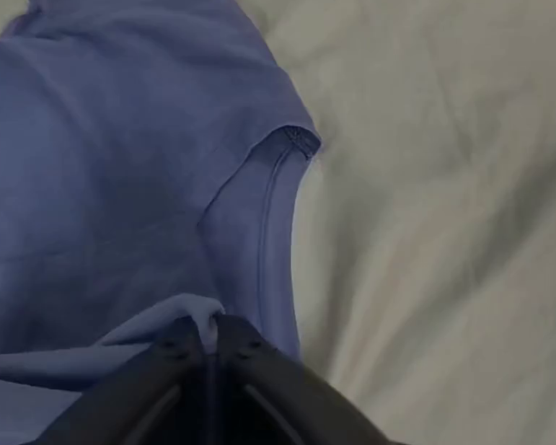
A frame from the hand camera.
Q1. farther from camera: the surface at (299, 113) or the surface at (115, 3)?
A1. The surface at (115, 3) is farther.

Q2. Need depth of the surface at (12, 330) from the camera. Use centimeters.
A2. Roughly 19.5 cm from the viewpoint.

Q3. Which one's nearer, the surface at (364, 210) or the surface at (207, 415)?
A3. The closer one is the surface at (207, 415).

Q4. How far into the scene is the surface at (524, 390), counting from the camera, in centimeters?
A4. It's roughly 17.7 cm from the lens.

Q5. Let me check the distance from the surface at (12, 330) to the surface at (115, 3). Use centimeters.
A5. Looks like 27.2 cm.

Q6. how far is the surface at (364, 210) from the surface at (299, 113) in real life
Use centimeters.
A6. About 6.5 cm.

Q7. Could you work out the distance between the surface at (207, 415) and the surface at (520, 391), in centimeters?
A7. Around 16.7 cm, point to point.

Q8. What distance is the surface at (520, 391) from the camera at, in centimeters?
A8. It's 17.7 cm away.

